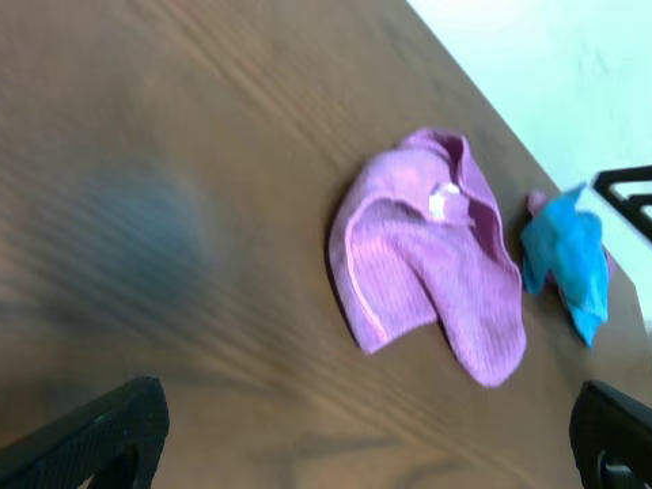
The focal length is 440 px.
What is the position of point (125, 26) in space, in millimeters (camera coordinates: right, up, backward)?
(-116, 127, -267)

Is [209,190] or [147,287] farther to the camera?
[209,190]

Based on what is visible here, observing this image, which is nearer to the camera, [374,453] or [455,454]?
[374,453]

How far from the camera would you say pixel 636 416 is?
0.070 metres

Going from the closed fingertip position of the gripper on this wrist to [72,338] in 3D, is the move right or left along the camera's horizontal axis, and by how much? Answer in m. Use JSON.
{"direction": "left", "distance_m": 0.116}

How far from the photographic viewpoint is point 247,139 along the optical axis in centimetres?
30.3

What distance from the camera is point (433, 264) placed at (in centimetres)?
39.4

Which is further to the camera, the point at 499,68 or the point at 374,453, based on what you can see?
the point at 499,68

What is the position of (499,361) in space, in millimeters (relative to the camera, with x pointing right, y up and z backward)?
(162, -109, -397)

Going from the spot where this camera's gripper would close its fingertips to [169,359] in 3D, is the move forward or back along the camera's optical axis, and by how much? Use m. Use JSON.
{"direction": "forward", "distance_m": 0.129}

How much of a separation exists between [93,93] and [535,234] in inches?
19.85

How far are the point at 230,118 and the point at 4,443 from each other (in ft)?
0.684

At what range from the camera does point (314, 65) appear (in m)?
0.379

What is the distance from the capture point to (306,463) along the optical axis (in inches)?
10.02

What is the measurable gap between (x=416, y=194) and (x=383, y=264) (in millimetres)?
73

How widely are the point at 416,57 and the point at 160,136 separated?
371 millimetres

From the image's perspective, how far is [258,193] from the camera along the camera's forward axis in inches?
11.60

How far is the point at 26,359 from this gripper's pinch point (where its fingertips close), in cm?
15.8

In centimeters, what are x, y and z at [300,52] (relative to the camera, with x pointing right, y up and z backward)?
(-2.0, 16.2, -37.3)

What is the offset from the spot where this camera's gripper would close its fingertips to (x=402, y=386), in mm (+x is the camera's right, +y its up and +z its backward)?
(51, -73, -235)

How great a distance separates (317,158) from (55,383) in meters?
0.224

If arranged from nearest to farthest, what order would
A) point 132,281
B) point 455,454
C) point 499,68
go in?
point 132,281 → point 455,454 → point 499,68

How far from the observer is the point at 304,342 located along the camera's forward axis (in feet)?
0.922

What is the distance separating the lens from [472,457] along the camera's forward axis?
0.358 meters

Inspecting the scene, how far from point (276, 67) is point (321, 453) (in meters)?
0.277

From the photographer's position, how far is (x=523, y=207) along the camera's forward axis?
615 millimetres

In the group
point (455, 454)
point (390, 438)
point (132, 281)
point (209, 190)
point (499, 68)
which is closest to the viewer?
point (132, 281)
